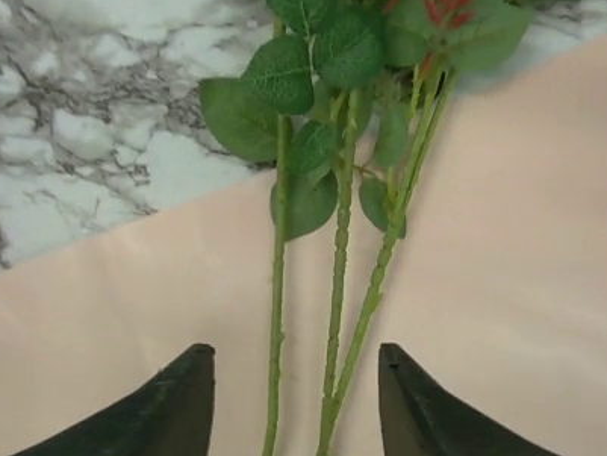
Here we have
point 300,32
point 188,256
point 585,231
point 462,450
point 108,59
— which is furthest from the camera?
point 108,59

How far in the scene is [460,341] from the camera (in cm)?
27.1

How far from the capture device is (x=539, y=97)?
0.942 feet

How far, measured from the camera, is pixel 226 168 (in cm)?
30.9

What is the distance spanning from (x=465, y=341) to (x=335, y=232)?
0.265ft

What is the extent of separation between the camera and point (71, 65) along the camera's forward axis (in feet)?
1.10

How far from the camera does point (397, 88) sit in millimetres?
288

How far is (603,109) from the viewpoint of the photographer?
0.920ft

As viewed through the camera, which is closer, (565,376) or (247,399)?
(565,376)

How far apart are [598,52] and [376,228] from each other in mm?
135

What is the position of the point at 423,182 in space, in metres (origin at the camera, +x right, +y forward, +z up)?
(0.058, 0.289, 0.022)

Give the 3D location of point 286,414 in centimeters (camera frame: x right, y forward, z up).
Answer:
(-0.8, 27.7, -8.9)

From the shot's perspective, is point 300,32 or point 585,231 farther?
point 585,231

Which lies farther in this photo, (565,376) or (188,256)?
(188,256)

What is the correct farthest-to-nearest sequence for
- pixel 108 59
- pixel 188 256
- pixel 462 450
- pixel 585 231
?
pixel 108 59 → pixel 188 256 → pixel 585 231 → pixel 462 450

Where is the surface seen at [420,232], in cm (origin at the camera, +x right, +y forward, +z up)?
(5.6, 28.4, -0.2)

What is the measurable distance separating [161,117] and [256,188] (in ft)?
0.22

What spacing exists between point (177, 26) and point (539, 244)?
8.59 inches

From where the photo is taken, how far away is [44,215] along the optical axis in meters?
0.32

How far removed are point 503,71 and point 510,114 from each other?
0.02 metres

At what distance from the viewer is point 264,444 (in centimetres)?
27.6

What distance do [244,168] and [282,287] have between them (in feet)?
0.22

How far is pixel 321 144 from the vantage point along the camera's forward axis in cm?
25.8
